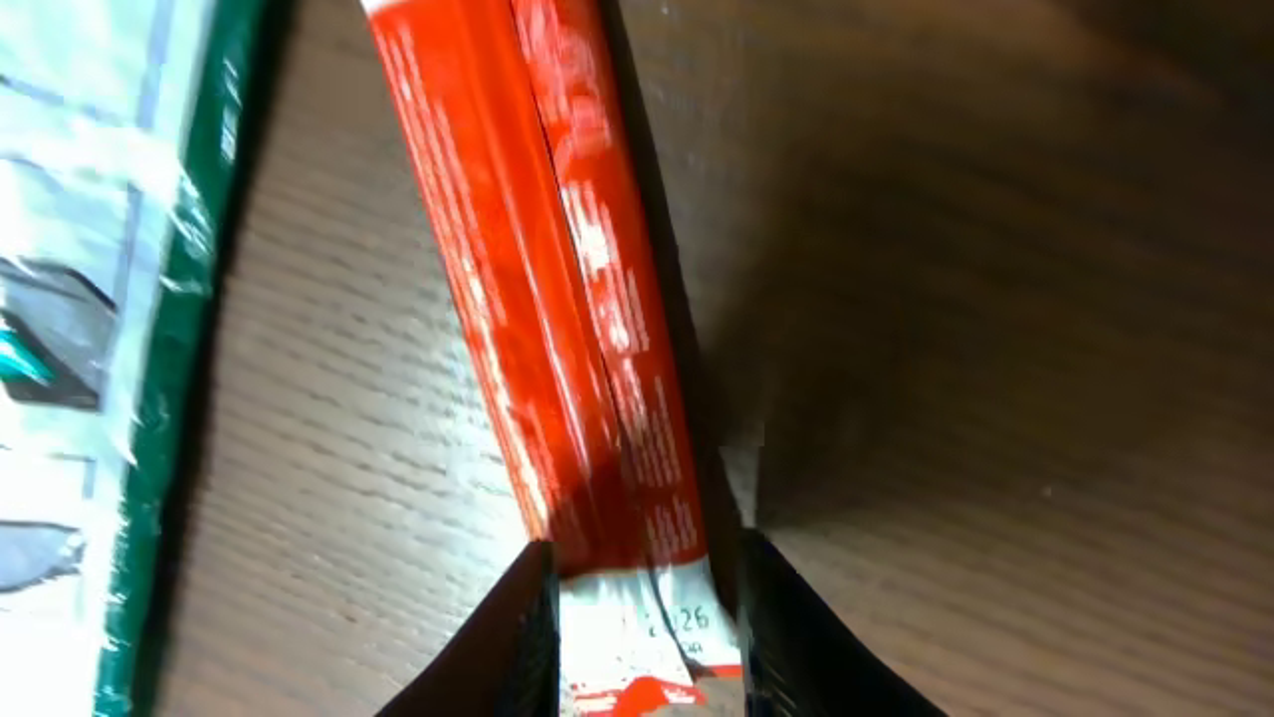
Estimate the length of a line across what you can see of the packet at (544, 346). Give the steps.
Actual size ≈ 2.7 cm
Edge pixels: (473, 368), (662, 312)
Size in the image = √((662 − 473)² + (368 − 312)²) = 197 px
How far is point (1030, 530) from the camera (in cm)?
9.5
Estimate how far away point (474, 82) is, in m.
0.078
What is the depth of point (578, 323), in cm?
8.5
